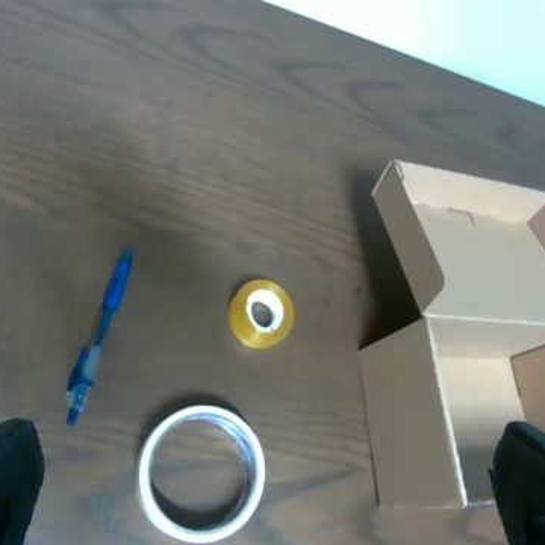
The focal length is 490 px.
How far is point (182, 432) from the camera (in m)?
0.37
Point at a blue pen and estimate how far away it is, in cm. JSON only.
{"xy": [80, 379], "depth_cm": 35.3}
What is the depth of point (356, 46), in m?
0.63
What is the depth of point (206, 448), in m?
0.37
